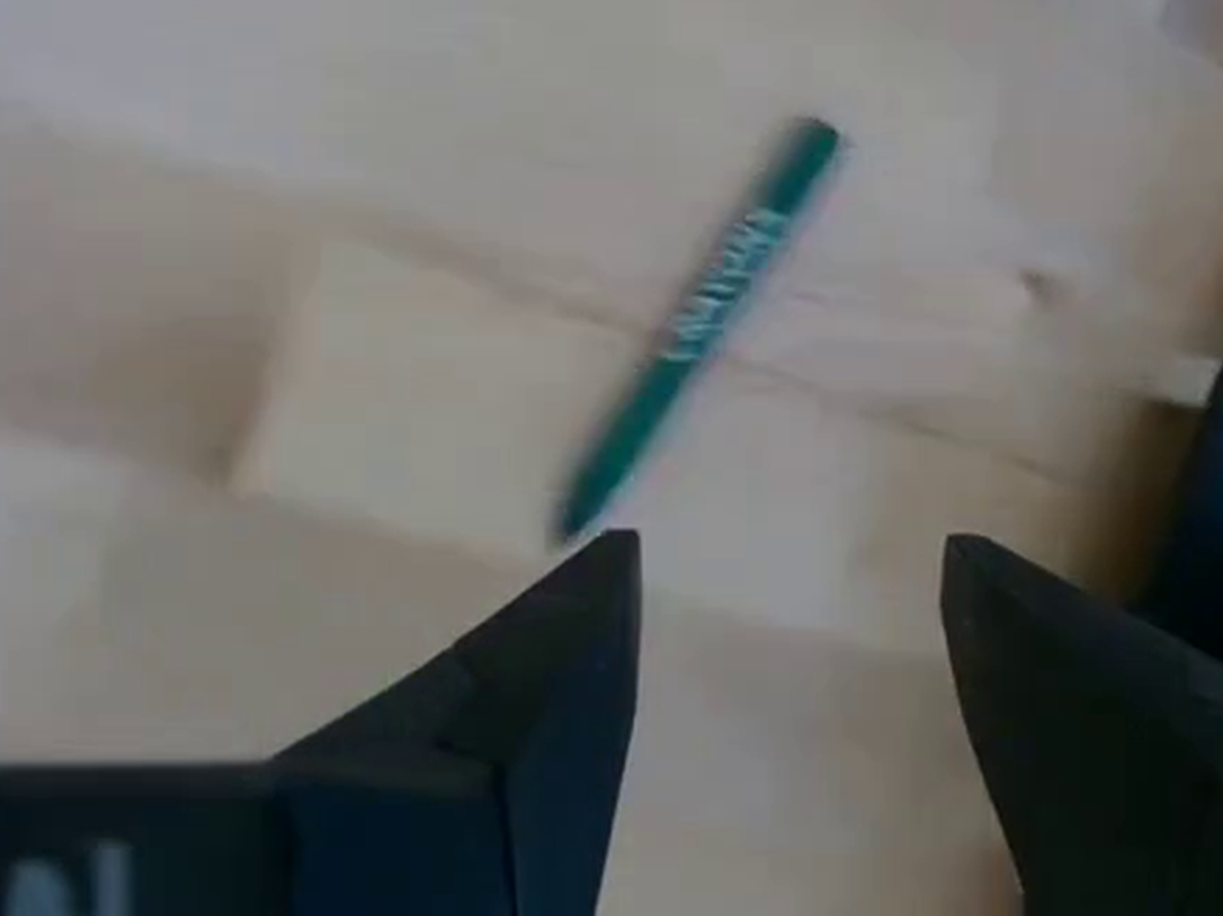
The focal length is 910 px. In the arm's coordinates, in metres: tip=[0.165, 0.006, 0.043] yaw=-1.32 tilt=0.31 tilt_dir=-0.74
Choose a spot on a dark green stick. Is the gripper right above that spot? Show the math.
Dark green stick: pixel (699, 330)
Where the gripper would land: (687, 448)
Error right in the image ~ 0.003 m
Error up in the image ~ 0.022 m
Image right, in the arm's axes = (cos(yaw), sin(yaw)) = (cos(-1.32), sin(-1.32)) = (0.248, -0.969)
Image up, in the arm's axes = (-sin(yaw), cos(yaw)) = (0.969, 0.248)
Move = error right * image right + error up * image up = 0.003 * (0.248, -0.969) + 0.022 * (0.969, 0.248) = (0.022, 0.003) m
New position = tip + move = (0.165, 0.006) + (0.022, 0.003) = (0.187, 0.009) m
Distance to move = sqrt(0.022**2 + 0.003**2) = 0.022 m
Lined up (within 0.02 m)? 0.022 >= 0.02, so no
